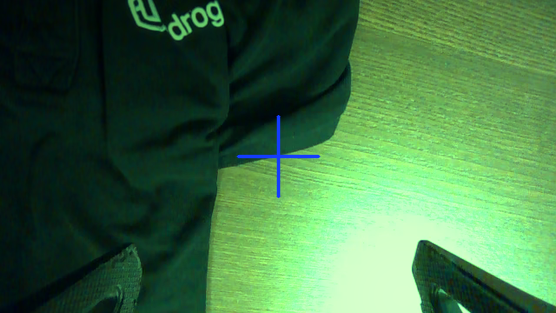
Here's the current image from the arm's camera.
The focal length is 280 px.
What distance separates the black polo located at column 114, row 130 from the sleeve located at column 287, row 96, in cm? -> 9.6
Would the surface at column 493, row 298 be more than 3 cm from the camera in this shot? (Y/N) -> Y
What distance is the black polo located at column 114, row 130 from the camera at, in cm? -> 15.0
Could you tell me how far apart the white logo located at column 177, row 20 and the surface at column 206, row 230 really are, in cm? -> 12.5
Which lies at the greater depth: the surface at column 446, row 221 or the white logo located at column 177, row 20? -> surface at column 446, row 221
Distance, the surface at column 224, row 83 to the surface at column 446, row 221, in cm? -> 18.8
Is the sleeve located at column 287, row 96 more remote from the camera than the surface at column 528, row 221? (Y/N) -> N
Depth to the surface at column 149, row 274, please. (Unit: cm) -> 18.6
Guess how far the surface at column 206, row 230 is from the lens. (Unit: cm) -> 18.5
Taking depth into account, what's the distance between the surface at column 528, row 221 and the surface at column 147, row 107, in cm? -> 28.8
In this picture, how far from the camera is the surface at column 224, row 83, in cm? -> 15.1
